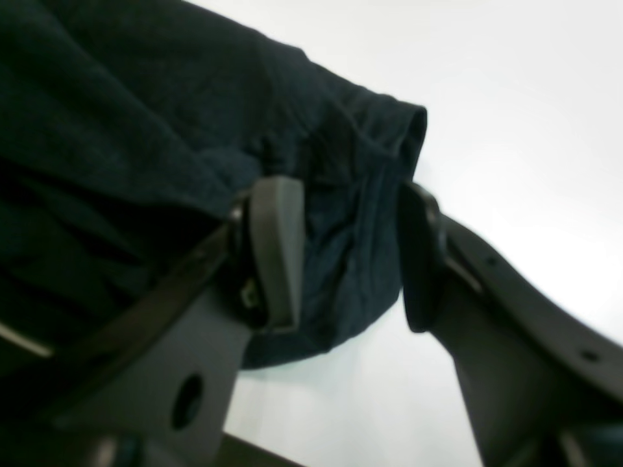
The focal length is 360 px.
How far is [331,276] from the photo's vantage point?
0.153 m

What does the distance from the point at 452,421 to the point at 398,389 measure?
0.104 feet

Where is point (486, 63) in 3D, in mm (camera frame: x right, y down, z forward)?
(105, -102, 203)

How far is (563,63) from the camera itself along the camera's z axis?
20.7 centimetres

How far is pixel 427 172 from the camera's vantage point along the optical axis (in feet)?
0.618

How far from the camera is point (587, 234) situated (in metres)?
0.190

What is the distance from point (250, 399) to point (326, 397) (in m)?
0.034

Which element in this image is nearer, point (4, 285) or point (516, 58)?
point (4, 285)

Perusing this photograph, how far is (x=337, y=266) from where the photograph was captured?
0.154 m

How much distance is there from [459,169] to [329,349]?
11.8 cm

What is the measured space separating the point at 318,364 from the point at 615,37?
279mm

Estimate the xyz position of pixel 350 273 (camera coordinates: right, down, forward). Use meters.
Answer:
(0.017, 0.017, 0.153)

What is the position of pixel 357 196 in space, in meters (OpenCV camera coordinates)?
(0.021, -0.016, 0.157)

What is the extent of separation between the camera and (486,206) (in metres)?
0.188

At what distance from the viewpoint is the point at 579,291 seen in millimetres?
184

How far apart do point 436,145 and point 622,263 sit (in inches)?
5.11

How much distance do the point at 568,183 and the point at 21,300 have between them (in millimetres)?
268

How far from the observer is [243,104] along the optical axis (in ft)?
0.522

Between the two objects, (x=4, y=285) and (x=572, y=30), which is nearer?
(x=4, y=285)

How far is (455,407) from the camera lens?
16.8 cm
